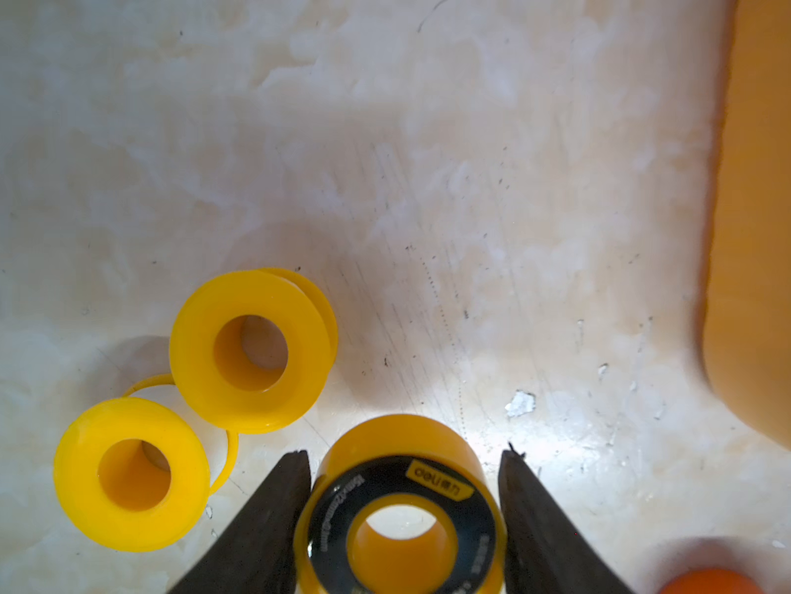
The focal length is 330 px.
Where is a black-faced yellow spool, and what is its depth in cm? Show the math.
Location: (400, 461)
Endpoints: (307, 504), (497, 504)
Size in pixels = 497 - 307 = 190 px
Actual size: about 4.5 cm
Distance = focal length * actual size / size in pixels = 330 * 4.5 / 190 = 7.8 cm
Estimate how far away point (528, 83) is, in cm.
13.7
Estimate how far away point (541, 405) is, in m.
0.150
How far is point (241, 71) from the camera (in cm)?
13.3
